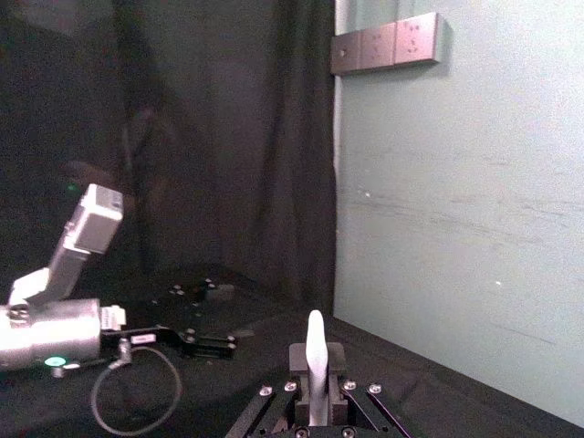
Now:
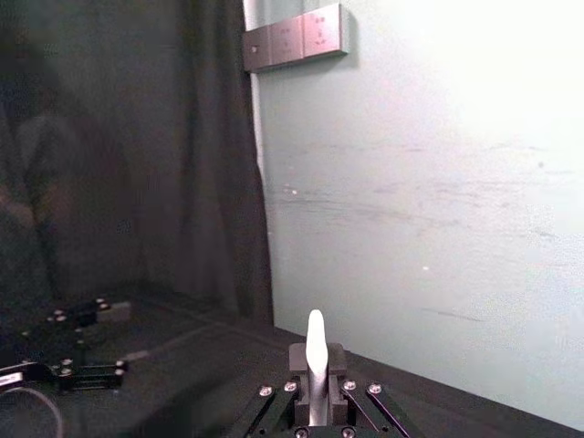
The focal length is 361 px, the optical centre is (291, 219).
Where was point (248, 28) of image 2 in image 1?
[338, 32]
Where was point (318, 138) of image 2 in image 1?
[397, 143]
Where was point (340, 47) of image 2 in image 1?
[433, 56]
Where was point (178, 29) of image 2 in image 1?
[273, 32]
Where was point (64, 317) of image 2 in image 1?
[182, 291]
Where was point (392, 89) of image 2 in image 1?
[483, 102]
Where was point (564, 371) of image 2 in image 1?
out of view
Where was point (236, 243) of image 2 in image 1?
[306, 237]
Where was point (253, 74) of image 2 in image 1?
[338, 76]
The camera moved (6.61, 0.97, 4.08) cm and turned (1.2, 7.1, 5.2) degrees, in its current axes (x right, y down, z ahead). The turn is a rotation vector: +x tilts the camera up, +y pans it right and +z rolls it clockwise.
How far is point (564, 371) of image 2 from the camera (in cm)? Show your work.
Same point in image 1: out of view, so can't triangulate
Estimated depth ≈ 62.4 cm
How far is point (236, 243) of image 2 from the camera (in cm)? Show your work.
Same point in image 1: (306, 237)
Lens distortion: small
Without the rotation = (306, 237) rotated by (-1.2, -7.1, -5.2) degrees = (263, 245)
Disparity in x = 263 - 236 = 27 px
Pixels from centre = 263 - 291 = -28 px
Depth = (focal length * move right - pixels from centre * move ahead) / disparity = (361 * 6.61 - (-28) * 4.08) / 27 = (2386.21 - (-114.24)) / 27 = 2500.45 / 27 = 92.6 cm
